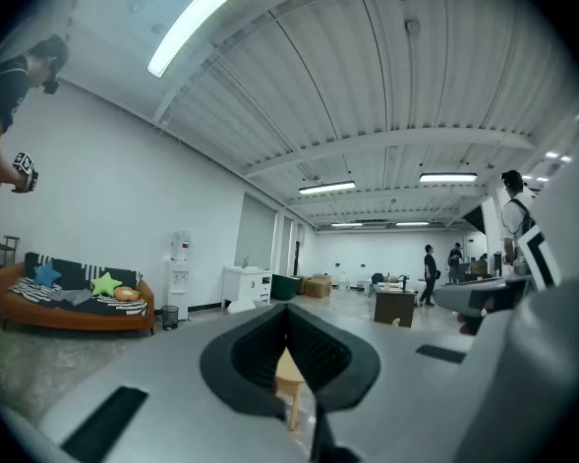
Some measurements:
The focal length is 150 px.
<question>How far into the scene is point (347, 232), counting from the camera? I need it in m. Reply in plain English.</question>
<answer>Its depth is about 5.2 metres.</answer>
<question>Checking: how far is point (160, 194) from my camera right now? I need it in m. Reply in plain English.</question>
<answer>1.8 metres from the camera.</answer>
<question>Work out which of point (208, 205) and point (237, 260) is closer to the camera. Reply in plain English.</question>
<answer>Going with point (208, 205).</answer>
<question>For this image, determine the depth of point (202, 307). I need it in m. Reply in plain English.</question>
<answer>Close to 2.3 metres.</answer>
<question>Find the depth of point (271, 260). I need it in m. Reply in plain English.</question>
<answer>It's 4.3 metres away.</answer>
